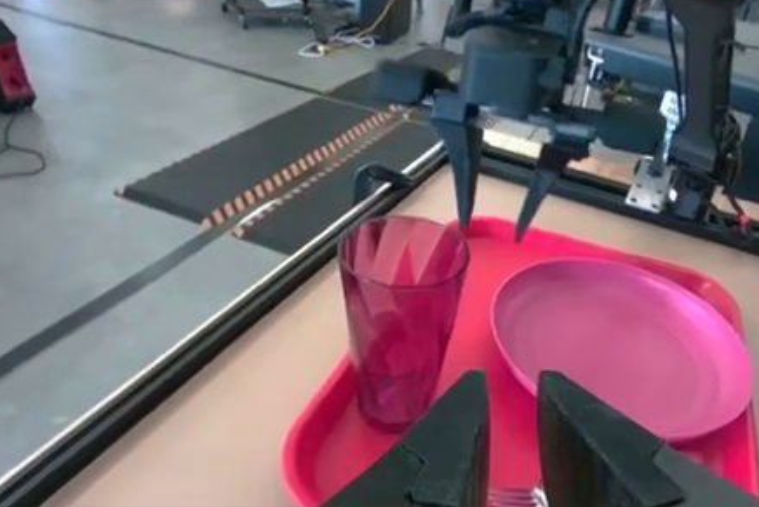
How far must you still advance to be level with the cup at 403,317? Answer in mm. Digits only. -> 261
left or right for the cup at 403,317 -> left
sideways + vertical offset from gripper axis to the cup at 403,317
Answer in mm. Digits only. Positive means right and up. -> -52, -90
